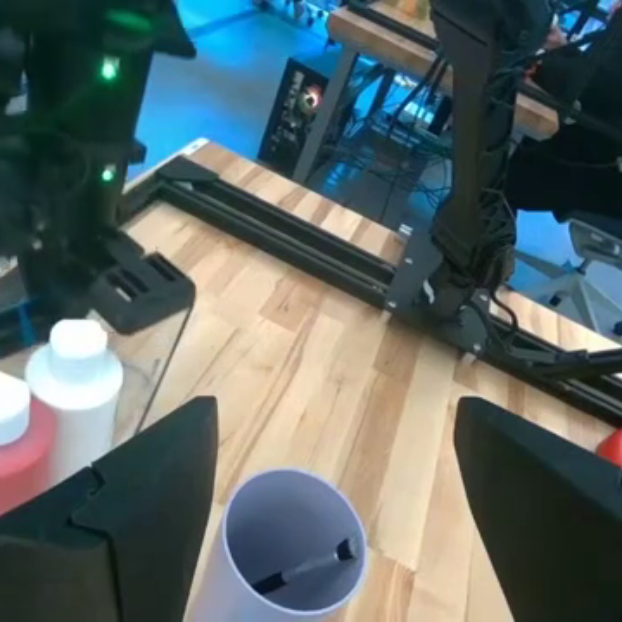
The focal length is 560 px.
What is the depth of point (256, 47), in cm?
355.6
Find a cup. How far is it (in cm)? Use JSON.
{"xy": [287, 519], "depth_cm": 32.1}
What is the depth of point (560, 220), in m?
1.868
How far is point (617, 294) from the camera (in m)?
2.719
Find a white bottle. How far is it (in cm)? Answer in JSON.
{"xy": [73, 370], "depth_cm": 27.6}
